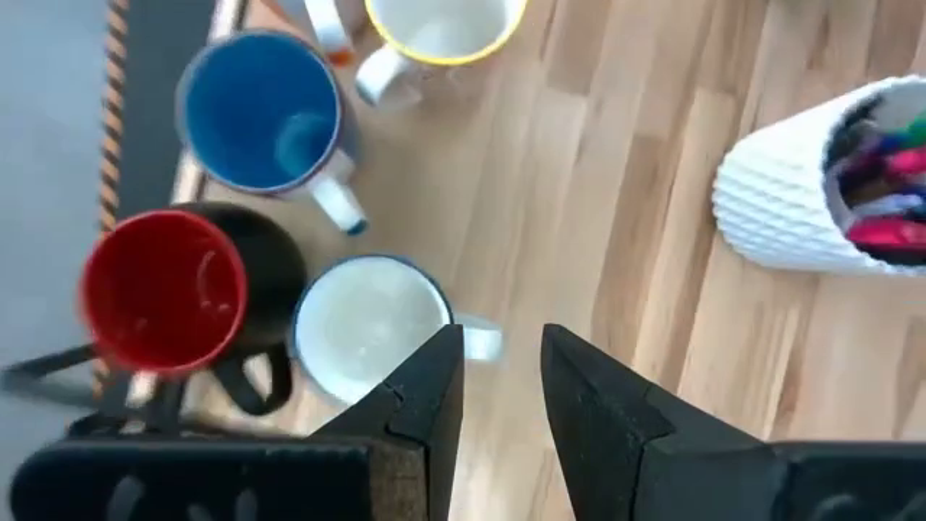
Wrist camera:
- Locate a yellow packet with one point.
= yellow packet not visible
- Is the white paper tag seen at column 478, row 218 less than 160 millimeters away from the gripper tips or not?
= white paper tag not found
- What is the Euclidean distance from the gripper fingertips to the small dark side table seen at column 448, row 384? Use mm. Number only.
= no small dark side table visible
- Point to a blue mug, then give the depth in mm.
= column 262, row 110, 307 millimeters
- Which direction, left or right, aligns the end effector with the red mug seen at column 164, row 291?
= left
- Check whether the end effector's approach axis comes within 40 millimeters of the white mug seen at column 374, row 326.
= no
